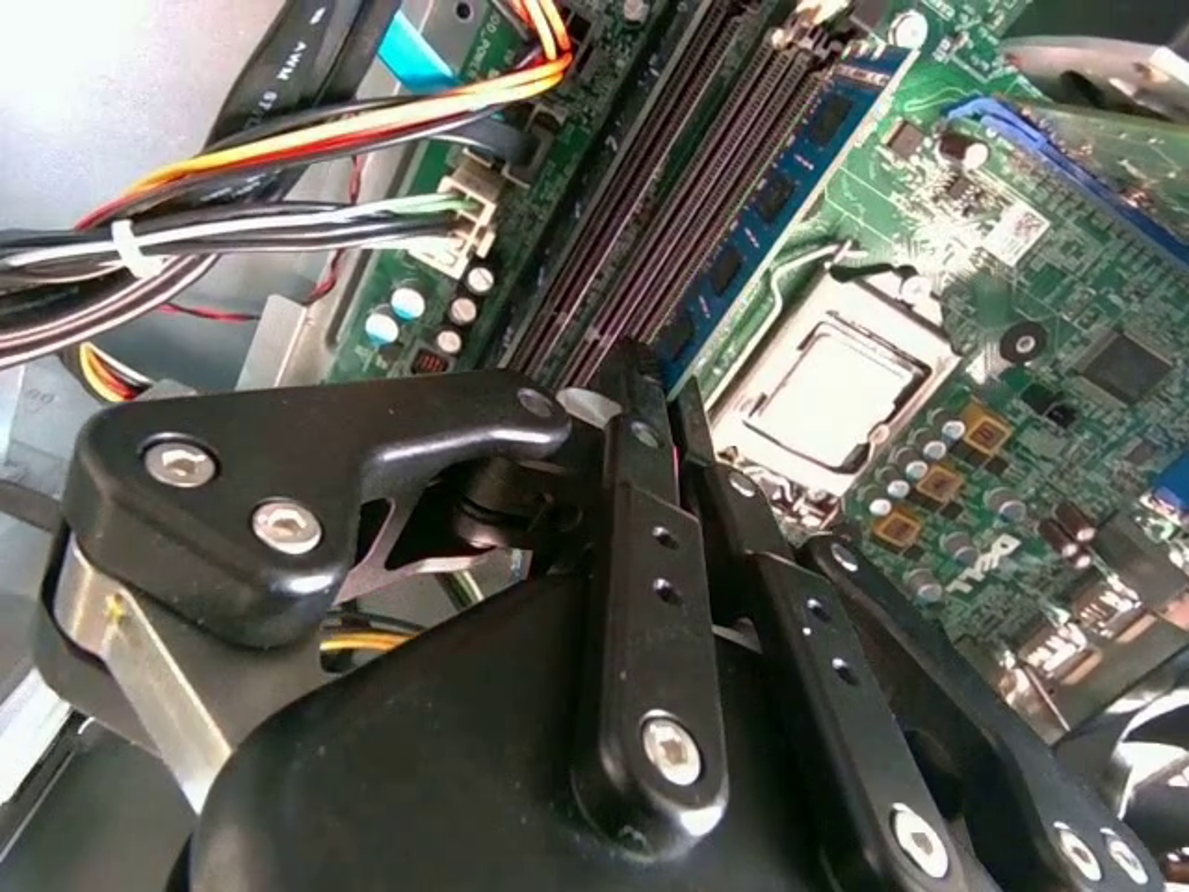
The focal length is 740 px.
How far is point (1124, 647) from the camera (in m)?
0.23
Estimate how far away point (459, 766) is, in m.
0.06
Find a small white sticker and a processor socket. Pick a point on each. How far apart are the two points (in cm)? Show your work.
Small white sticker: at (1022, 227), depth ≈ 17.5 cm
Processor socket: at (857, 363), depth ≈ 18.8 cm
Gap in the image plane ≈ 4.8 cm
Depth gap = 18.8 - 17.5 = 1.3 cm
Straight-line distance = √(gap in the image plane² + depth gap²) = √(4.8² + 1.3²) = 5.0 cm
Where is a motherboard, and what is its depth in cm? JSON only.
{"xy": [911, 264], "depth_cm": 17.9}
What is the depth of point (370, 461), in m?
0.09
